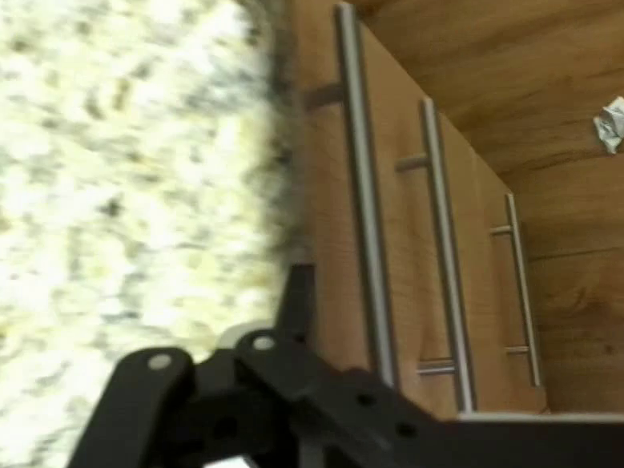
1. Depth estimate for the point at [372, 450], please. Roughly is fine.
Its depth is about 8 centimeters.
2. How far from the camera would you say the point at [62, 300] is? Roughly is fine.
Its depth is about 20 centimeters.
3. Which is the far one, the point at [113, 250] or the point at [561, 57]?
The point at [561, 57] is deeper.
